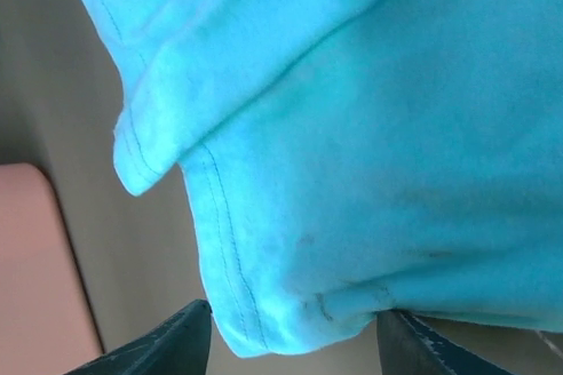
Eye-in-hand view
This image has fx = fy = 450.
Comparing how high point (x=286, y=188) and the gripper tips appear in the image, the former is higher.
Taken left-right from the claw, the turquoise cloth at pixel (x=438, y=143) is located 38 millimeters right.
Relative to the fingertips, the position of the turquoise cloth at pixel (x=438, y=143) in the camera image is higher.
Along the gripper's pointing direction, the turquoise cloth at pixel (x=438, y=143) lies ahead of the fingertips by 15 millimeters.
